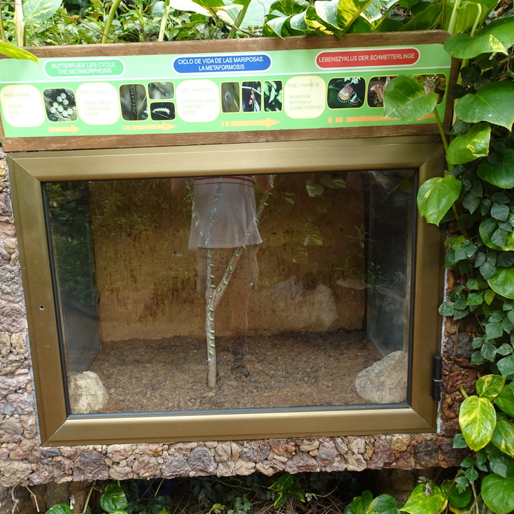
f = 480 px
1. Depth reading at the informational sign at (210, 90)?
about 0.949 meters
2. please estimate depth for the point at (365, 167)
about 0.971 meters
3. The glass pane at (234, 291) is how far from the informational sign at (210, 90)?
about 0.438 meters
4. How far from the camera would you say the glass pane is?
about 1.083 meters
